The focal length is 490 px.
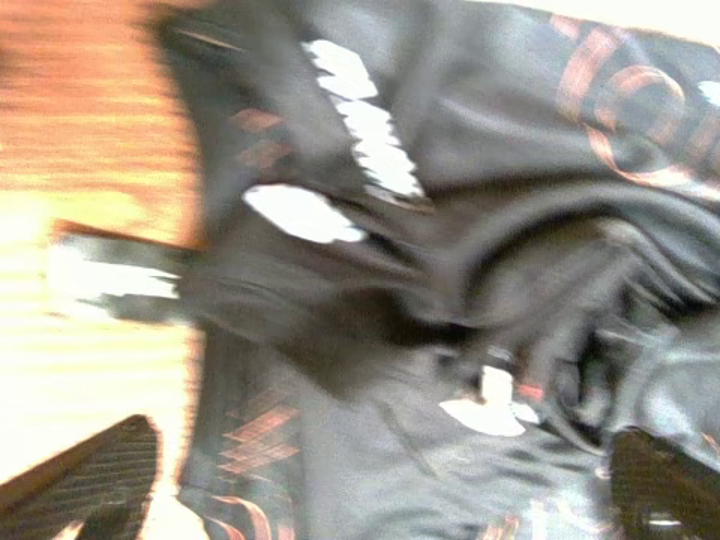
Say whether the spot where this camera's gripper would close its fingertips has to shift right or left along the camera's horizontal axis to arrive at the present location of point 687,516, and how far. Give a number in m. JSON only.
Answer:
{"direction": "right", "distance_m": 0.045}

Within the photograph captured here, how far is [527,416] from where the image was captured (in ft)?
0.641

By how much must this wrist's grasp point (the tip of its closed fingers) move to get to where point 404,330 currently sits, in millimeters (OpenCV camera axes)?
(12, -11, 87)

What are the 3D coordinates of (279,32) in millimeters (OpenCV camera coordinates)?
(-23, -67, 139)

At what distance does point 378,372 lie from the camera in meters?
0.190

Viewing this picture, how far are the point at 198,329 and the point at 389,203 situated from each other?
0.081 meters

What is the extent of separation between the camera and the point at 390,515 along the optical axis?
226 mm

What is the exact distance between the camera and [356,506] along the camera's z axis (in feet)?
0.727

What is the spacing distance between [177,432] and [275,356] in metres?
0.053

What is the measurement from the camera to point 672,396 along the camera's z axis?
0.178m

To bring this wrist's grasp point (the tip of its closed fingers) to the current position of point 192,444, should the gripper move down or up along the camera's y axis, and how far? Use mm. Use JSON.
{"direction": "down", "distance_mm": 36}

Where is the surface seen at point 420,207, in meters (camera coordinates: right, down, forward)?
(0.021, -0.021, 0.163)

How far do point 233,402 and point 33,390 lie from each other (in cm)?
7.0

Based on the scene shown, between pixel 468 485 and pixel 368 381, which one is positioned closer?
pixel 368 381

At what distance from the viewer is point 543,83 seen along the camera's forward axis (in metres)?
0.148

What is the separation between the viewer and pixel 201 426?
195 mm

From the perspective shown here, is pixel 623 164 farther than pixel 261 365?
No

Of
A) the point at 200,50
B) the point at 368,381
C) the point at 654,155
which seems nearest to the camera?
the point at 200,50

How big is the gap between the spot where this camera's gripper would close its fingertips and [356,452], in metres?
0.121

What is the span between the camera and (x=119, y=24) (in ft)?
0.443

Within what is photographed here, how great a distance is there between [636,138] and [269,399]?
0.163 meters

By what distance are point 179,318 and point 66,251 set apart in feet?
0.134

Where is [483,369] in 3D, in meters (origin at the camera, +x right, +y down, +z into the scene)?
(0.048, 0.039, 0.187)

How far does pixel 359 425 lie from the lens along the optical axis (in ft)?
0.662

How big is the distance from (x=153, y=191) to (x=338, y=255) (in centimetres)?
6.1

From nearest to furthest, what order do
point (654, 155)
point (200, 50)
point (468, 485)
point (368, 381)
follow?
point (200, 50), point (654, 155), point (368, 381), point (468, 485)

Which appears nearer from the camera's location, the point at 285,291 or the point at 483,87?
the point at 483,87
